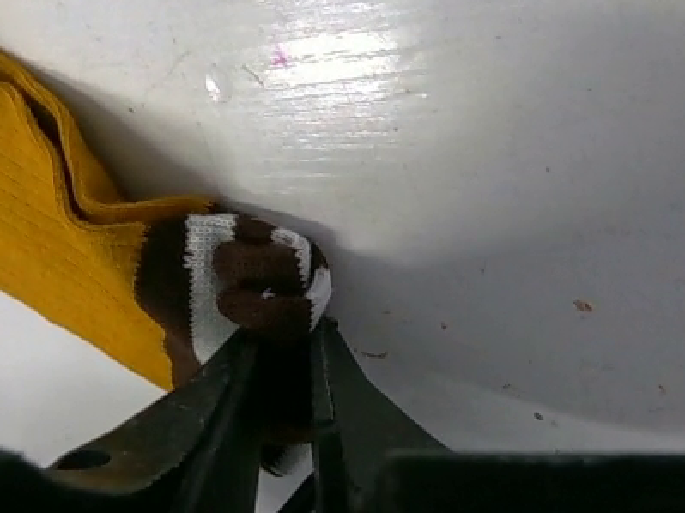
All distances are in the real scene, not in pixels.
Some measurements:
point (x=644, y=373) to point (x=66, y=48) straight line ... 0.13 meters
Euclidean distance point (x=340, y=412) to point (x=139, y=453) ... 0.03 meters
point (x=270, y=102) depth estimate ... 0.12 meters
